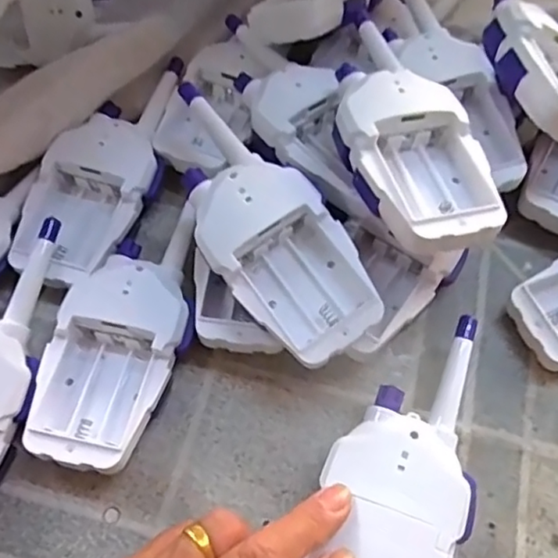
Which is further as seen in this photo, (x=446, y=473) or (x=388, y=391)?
(x=388, y=391)

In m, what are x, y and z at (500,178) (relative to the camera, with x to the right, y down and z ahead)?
(0.120, -0.054, 0.318)

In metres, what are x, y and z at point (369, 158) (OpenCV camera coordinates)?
(0.043, -0.057, 0.279)

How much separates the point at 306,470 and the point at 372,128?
0.557ft

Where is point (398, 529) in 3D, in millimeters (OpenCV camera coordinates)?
(51, 107, 250)

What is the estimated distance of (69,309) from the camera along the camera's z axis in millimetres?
301

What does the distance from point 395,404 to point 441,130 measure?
138 mm

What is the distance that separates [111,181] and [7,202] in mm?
60

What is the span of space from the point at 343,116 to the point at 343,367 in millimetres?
131

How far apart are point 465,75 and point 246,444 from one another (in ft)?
0.763

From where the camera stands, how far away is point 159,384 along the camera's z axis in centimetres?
28.7

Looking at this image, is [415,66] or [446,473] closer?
[446,473]

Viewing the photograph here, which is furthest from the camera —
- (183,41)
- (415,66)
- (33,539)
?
(183,41)

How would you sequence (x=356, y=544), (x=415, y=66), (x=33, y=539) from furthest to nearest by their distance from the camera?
(x=415, y=66) → (x=33, y=539) → (x=356, y=544)

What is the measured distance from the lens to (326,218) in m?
0.290

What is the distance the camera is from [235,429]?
30.3 cm

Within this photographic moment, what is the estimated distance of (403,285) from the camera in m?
0.326

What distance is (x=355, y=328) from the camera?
0.276m

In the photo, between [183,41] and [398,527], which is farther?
[183,41]

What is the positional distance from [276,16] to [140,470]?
0.260 meters

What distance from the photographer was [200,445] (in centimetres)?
30.0

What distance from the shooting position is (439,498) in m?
0.255

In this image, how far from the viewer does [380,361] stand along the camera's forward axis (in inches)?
12.52
